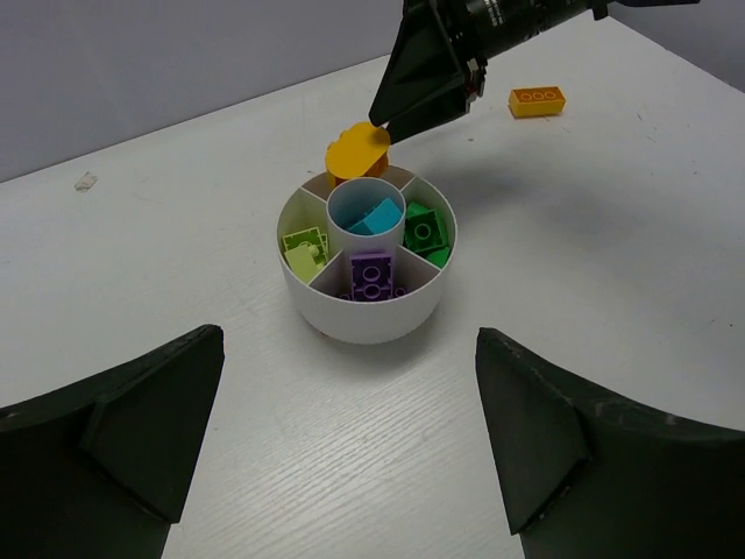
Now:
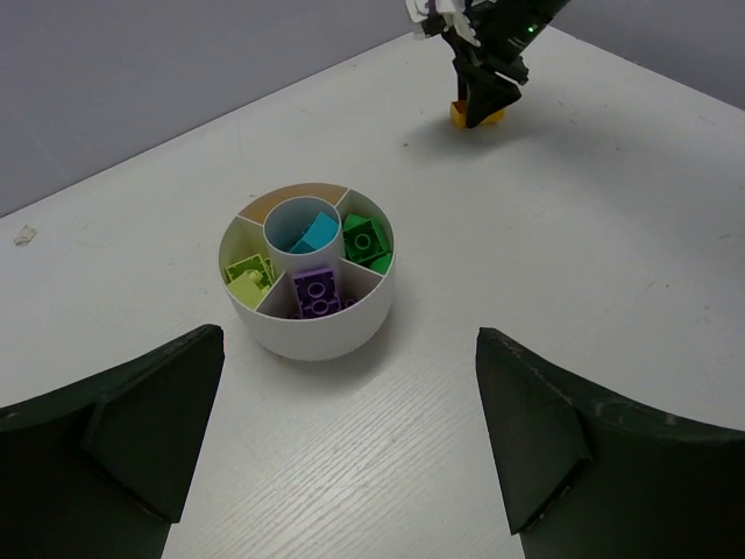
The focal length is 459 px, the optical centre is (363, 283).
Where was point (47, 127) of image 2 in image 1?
[119, 77]
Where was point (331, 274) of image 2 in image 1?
[388, 260]
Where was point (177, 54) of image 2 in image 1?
[254, 18]
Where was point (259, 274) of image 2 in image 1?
[316, 248]
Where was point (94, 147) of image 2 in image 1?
[161, 103]
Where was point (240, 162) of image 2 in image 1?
[301, 136]
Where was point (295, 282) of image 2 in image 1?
[351, 262]
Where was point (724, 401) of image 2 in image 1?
out of view
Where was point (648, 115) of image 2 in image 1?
[735, 140]
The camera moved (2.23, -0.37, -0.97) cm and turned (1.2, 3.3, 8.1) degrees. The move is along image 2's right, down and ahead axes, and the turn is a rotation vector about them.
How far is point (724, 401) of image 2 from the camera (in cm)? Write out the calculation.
Match in image 1: out of view, so can't triangulate
Estimated depth ≈ 38.6 cm
